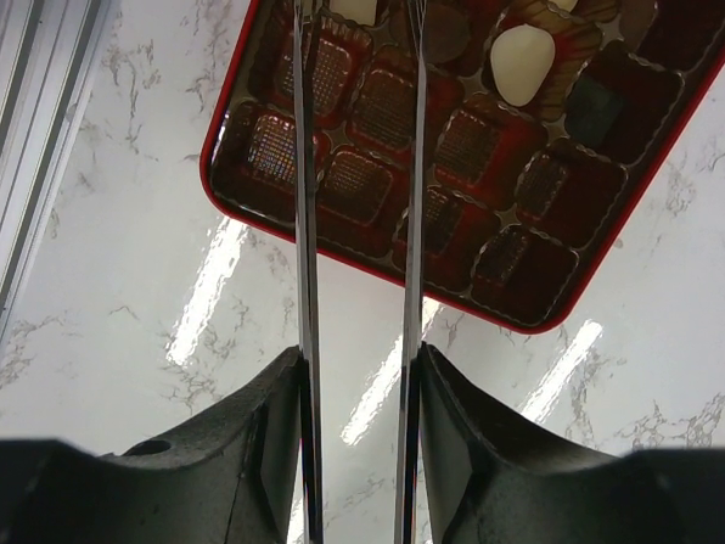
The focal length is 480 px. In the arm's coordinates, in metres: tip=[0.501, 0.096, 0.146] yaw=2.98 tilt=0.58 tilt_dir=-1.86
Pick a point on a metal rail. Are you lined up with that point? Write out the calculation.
Metal rail: pixel (17, 183)
Going straight down, the gripper lands at: (343, 257)
Offset right in the image ≈ -0.169 m
Offset up in the image ≈ 0.044 m
Image right, in the arm's axes = (cos(yaw), sin(yaw)) = (cos(2.98), sin(2.98)) = (-0.987, 0.161)
Image up, in the arm's axes = (-sin(yaw), cos(yaw)) = (-0.161, -0.987)
Move = offset right × image right + offset up × image up = -0.169 × (-0.987, 0.161) + 0.044 × (-0.161, -0.987) = (0.160, -0.071) m
Goal = tip + move = (0.501, 0.096) + (0.160, -0.071) = (0.661, 0.025) m
Length of the move = √(0.160² + (-0.071)²) = 0.175 m
Lined up (within 0.02 m)? 0.175 ≥ 0.02, so no
